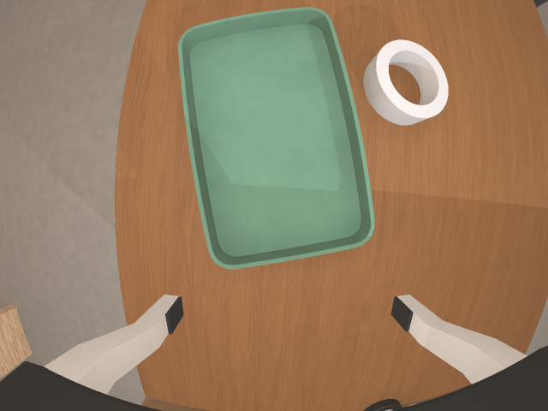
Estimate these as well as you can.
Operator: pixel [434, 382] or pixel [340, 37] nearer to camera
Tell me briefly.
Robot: It looks like pixel [340, 37] is nearer.
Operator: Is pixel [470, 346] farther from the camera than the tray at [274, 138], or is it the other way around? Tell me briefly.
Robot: That would be the tray at [274, 138].
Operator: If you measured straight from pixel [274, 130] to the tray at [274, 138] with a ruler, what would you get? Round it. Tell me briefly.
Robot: I'd say 1 centimetre.
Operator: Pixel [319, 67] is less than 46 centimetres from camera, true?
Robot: yes
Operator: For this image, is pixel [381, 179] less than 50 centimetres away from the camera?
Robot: yes
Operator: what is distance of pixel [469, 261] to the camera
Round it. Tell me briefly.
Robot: It's 33 centimetres away.
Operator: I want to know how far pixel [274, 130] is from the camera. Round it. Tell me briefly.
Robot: Roughly 31 centimetres.
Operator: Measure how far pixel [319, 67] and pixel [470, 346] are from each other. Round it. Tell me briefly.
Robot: The distance is about 33 centimetres.
